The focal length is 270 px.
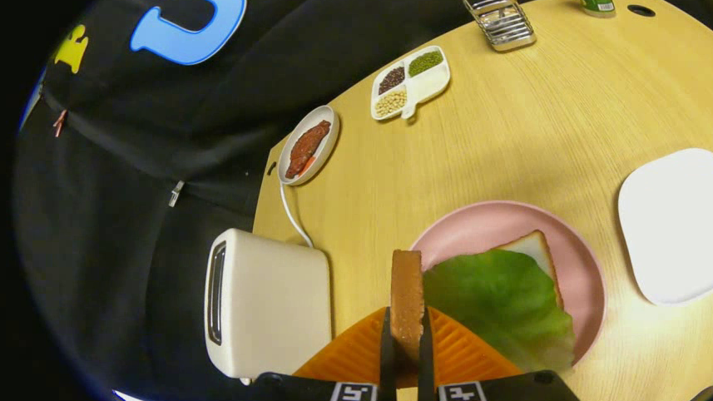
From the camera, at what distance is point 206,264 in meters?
0.848

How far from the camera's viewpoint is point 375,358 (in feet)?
0.296

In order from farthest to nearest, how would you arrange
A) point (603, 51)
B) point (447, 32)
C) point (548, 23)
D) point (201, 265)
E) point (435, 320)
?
point (201, 265), point (447, 32), point (548, 23), point (603, 51), point (435, 320)

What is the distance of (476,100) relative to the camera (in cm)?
31.7

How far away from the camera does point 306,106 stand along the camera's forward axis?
704mm

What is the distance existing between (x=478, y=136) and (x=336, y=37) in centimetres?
42.2

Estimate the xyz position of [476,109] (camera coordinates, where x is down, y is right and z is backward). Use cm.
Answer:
(-13.9, 15.0, -31.2)

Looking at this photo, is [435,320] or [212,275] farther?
[212,275]

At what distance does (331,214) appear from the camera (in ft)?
1.478

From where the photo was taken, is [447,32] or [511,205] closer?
[511,205]

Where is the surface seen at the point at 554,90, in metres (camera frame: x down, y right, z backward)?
(-0.154, 0.222, -0.232)

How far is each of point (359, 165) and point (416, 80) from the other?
19.0 centimetres

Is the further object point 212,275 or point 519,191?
point 212,275

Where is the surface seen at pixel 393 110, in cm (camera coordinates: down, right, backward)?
(-16.6, 5.5, -41.3)

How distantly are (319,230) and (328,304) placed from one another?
153 mm

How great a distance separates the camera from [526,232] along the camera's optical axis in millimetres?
206

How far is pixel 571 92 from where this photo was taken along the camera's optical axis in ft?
0.702

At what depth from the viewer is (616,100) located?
168 mm

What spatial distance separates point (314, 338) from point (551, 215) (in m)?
0.320

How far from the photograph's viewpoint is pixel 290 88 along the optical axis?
2.090 feet

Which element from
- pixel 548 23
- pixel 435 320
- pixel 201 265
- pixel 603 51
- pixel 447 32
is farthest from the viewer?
pixel 201 265

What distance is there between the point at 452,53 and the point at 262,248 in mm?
455

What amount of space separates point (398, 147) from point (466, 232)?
19.7 centimetres
